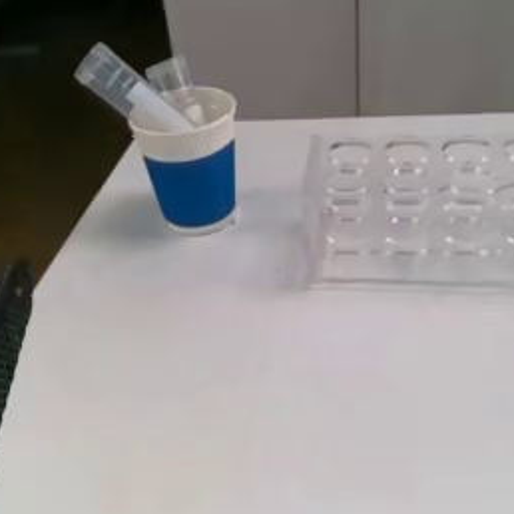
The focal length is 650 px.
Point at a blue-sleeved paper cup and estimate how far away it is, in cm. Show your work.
Location: (190, 158)
Opposite edges: (144, 161), (234, 161)
Span in pixels = 234 - 144 = 90 px
Physical span: about 6.5 cm
Distance = focal length * physical span / span in pixels = 650 * 6.5 / 90 = 46.9 cm
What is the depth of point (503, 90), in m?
1.32
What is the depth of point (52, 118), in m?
2.65
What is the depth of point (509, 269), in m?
0.40
